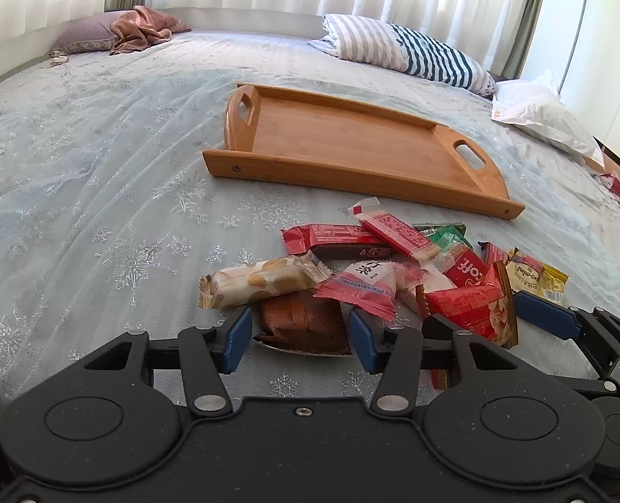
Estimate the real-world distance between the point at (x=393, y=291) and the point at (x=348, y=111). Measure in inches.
They're about 15.1in apart.
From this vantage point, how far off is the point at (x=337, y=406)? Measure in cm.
That's 6.2cm.
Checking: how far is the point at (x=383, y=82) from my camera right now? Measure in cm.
Roughly 83.0cm from the viewpoint.
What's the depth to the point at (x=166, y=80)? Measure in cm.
Somewhere near 41.4cm.
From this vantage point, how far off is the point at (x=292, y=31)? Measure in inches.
Somewhere near 54.2in.
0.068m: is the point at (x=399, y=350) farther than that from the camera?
yes
